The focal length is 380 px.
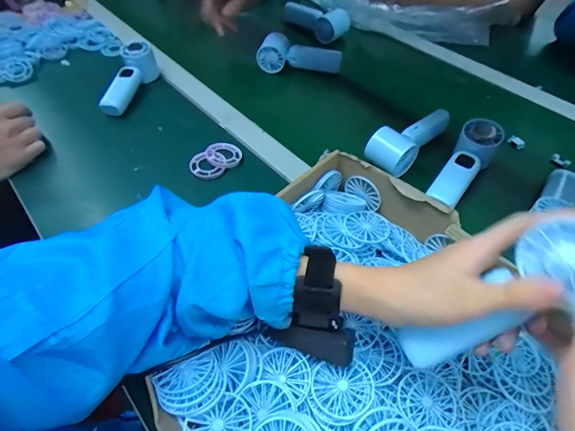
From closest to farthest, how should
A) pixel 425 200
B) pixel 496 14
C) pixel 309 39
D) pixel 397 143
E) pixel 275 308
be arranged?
1. pixel 275 308
2. pixel 425 200
3. pixel 397 143
4. pixel 496 14
5. pixel 309 39

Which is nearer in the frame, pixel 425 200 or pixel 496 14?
pixel 425 200

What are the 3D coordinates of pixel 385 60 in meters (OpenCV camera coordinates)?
(0.264, -0.415, 1.019)

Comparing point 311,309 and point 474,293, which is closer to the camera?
point 474,293

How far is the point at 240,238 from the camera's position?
274 mm

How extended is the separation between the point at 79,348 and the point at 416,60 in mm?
1048

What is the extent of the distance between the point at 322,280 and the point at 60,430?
207 millimetres

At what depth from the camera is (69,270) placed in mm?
256

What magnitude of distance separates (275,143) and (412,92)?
0.646 m

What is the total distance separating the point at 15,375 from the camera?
20.5 centimetres

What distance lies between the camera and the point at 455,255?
270mm

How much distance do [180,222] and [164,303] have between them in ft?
0.211

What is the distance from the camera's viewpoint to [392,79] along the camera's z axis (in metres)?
1.066

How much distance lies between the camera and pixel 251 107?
2.680 ft

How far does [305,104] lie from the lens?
881 mm

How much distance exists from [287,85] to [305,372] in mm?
627

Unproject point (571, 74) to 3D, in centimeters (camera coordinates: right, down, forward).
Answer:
(55.3, -27.4, 73.8)

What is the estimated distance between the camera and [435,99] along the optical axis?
3.581 feet

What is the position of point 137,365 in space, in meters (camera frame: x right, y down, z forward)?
(-0.115, 0.115, 0.291)

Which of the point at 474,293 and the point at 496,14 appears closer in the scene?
the point at 474,293

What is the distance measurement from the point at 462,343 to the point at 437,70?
952mm

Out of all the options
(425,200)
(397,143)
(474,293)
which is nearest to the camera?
(474,293)

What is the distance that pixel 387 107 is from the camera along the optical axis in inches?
43.51
